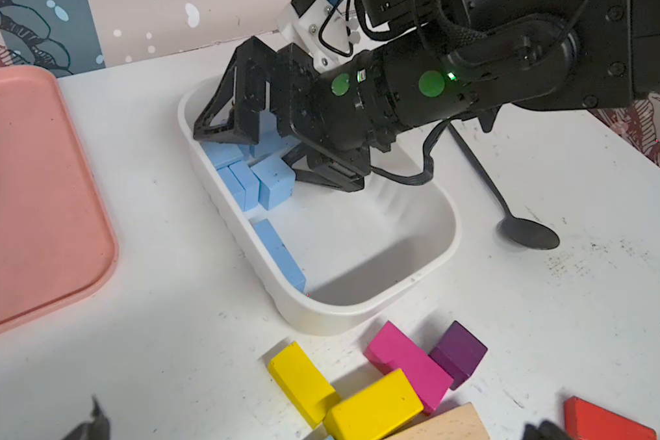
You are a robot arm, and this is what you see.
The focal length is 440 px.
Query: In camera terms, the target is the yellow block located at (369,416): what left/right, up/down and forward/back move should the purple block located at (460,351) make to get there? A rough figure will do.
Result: Left by 70 mm, down by 27 mm, back by 36 mm
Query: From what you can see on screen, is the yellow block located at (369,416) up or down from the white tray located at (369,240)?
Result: Down
